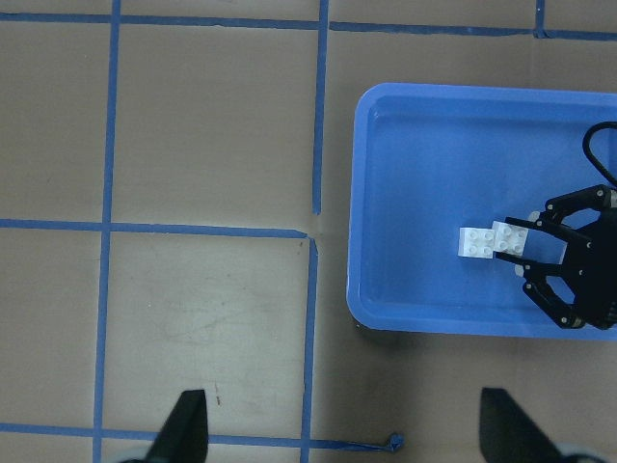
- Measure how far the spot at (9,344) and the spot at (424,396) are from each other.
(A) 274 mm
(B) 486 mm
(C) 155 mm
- (B) 486 mm
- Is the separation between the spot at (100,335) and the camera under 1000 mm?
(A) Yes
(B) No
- (A) Yes
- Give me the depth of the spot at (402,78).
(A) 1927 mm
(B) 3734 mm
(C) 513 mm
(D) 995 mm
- (C) 513 mm
